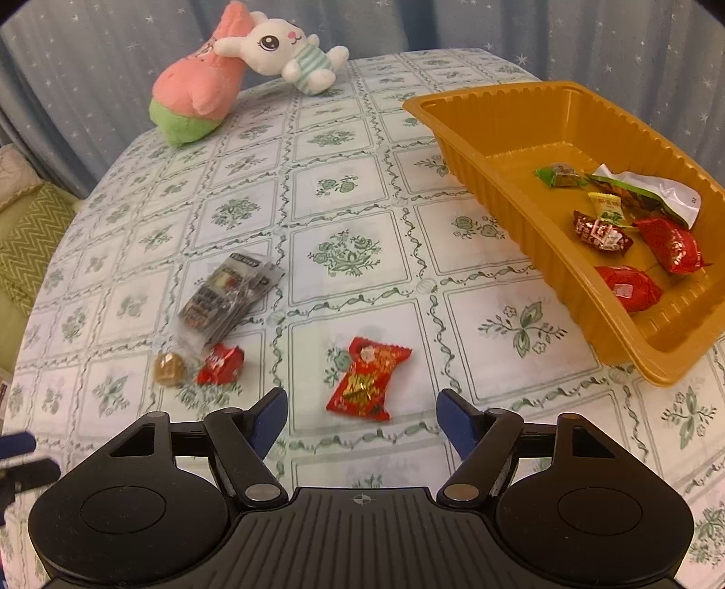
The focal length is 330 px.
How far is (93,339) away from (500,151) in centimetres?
42.9

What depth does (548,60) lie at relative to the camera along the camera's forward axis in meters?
0.535

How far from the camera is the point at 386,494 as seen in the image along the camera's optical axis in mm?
57

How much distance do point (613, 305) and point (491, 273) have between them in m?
0.101

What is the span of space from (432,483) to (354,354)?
0.079 metres

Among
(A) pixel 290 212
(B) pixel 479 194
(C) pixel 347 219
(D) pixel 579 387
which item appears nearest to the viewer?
(D) pixel 579 387

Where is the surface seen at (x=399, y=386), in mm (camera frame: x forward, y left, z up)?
(181, -21, -40)

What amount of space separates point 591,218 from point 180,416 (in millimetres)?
320

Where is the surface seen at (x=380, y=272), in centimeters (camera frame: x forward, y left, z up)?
(22.6, -1.3, 2.8)

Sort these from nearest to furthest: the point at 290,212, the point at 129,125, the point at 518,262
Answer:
the point at 518,262
the point at 290,212
the point at 129,125

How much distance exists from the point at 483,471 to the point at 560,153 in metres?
0.335

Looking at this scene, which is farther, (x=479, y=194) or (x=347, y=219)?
(x=347, y=219)

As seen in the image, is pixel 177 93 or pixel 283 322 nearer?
pixel 283 322

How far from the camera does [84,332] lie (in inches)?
10.11

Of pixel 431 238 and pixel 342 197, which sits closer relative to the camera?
pixel 431 238

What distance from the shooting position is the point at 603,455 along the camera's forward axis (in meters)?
0.063

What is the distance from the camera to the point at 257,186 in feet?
1.031

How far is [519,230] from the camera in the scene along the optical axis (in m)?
0.195

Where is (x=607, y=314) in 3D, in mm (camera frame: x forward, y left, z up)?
(113, -102, 0)

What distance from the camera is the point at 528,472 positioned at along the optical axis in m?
0.129

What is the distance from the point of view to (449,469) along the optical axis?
0.499 feet

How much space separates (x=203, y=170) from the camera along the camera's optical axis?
14.31 inches

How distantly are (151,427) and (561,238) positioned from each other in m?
0.176
